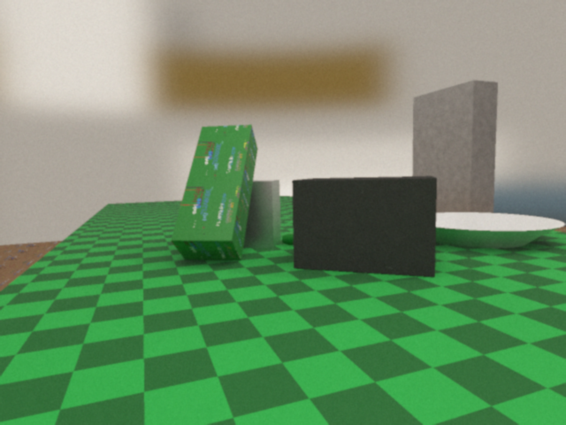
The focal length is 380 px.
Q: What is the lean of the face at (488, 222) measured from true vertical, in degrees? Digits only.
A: 58
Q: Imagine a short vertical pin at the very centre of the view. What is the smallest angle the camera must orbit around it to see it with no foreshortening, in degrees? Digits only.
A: 6
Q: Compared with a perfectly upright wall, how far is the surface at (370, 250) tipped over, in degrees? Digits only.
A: 0
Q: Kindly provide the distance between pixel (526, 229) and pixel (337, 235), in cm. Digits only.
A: 26.5
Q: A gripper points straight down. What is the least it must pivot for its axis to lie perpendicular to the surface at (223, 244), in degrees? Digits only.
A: 42
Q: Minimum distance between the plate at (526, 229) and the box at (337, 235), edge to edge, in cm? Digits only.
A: 3.5
